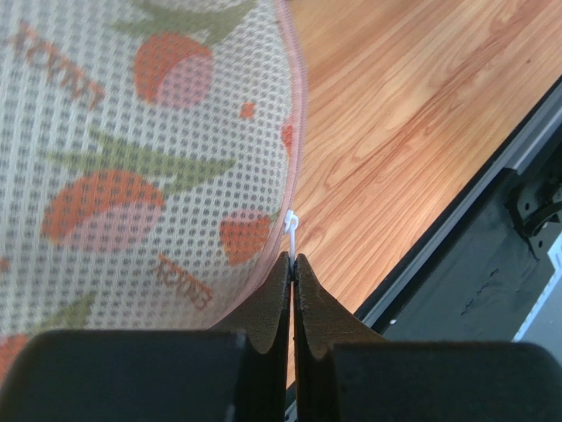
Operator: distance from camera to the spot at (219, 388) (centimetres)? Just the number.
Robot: 3.1
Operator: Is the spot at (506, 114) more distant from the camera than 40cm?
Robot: No
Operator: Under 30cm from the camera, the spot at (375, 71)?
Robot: Yes
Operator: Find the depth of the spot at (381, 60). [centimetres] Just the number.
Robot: 21.6
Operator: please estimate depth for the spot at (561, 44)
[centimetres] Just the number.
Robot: 30.9
